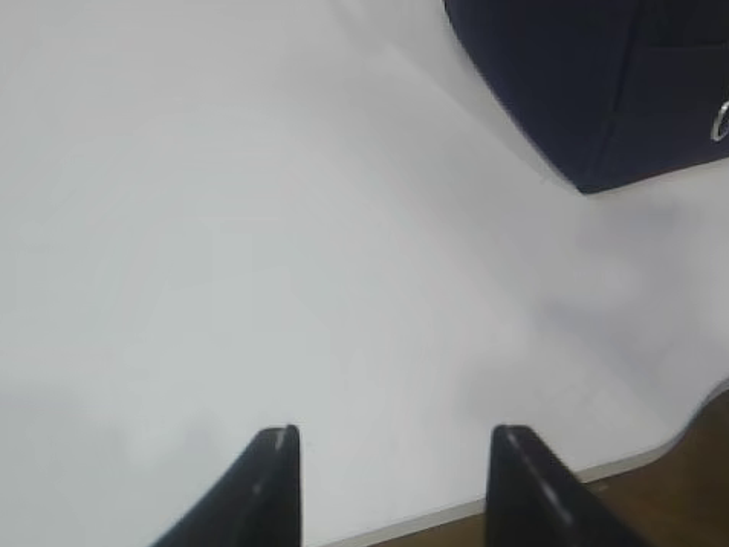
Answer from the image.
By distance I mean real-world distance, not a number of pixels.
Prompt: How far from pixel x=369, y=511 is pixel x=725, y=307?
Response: 21.0 cm.

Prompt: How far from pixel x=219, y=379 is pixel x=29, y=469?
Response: 10.0 cm.

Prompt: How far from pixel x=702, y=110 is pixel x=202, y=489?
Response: 32.3 cm.

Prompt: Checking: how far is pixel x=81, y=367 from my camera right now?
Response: 40.8 cm.

